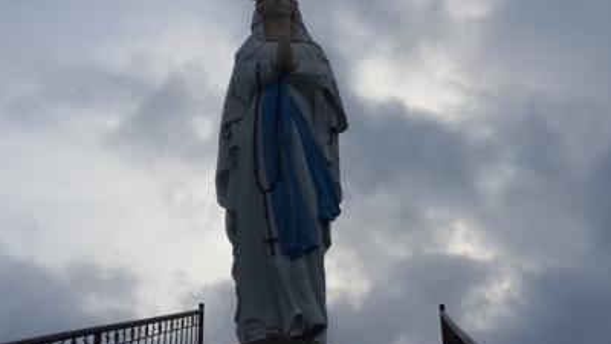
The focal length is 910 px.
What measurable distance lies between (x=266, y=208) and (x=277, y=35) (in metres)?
2.14

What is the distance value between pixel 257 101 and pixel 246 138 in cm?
45

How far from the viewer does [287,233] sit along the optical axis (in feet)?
33.2

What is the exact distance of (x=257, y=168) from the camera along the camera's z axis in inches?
410

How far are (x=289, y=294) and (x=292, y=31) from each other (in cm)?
326

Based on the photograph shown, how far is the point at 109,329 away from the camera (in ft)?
22.4

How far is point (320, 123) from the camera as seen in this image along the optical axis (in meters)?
10.8

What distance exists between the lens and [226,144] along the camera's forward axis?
10.8 meters

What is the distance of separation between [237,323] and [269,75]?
9.34 ft

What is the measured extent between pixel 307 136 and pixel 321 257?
1.40 metres

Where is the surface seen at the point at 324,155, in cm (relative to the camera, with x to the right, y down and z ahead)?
(22, -20, 1066)

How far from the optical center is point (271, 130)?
10.5 metres

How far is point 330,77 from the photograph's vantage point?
35.9 ft

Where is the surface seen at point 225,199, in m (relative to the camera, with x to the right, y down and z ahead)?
(-0.94, 0.32, 10.82)

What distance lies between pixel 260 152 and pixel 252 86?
2.72 ft

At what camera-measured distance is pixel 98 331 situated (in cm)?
654

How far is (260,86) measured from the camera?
10.7 m

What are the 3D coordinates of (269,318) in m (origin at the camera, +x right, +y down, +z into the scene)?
(-0.39, 1.60, 9.99)
